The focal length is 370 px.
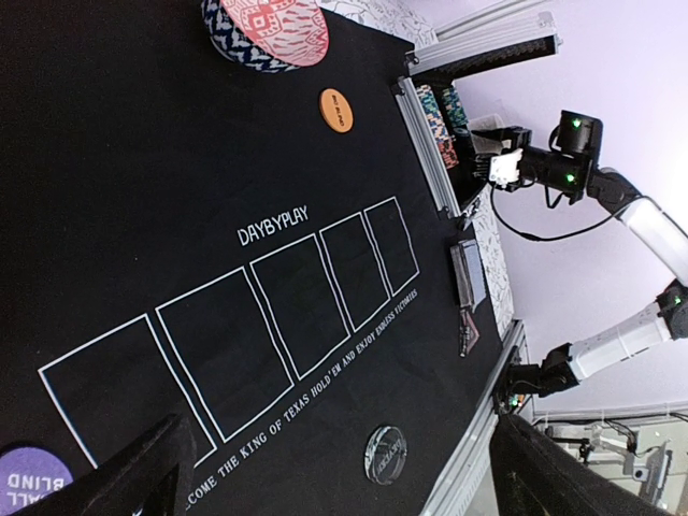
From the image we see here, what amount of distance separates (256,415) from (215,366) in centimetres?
4.7

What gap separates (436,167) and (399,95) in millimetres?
112

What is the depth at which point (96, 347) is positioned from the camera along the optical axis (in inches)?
6.16

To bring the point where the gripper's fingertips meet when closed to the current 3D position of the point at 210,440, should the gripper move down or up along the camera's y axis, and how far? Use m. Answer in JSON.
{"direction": "down", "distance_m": 0.063}

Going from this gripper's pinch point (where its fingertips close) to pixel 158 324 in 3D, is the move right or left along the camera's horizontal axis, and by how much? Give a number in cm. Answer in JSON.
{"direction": "left", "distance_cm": 10.4}

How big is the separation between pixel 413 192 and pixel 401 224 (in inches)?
2.43

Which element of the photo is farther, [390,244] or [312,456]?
[390,244]

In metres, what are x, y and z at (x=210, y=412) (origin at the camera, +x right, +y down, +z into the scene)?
(-0.080, 0.097, 0.201)

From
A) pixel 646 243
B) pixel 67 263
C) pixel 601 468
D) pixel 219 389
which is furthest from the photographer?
pixel 601 468

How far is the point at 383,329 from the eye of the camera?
0.356m

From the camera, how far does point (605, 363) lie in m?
0.509

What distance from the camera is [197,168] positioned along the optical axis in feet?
0.738

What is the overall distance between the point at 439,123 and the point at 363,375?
0.352m

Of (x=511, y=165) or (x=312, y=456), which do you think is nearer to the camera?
(x=312, y=456)

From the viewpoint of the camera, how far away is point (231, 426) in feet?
0.689

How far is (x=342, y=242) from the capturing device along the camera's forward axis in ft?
1.080

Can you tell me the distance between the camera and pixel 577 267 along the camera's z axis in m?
0.724

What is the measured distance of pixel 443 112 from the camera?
0.588 m

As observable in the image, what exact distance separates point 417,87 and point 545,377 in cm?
54.9

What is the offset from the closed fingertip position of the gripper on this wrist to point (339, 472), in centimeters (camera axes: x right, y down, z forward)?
(-0.2, 13.4, 18.0)

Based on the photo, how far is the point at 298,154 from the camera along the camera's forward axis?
0.994 ft

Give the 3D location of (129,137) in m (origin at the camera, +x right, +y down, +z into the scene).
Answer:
(-0.127, -0.070, 0.188)

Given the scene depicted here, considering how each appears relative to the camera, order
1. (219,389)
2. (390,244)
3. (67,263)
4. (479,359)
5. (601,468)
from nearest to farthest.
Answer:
(67,263), (219,389), (390,244), (479,359), (601,468)

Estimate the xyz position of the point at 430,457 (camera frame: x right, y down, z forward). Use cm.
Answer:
(10.9, 24.9, 39.2)

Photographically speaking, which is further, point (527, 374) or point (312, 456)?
point (527, 374)

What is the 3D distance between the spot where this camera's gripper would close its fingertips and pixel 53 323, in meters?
0.151

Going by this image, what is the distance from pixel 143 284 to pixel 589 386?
0.984m
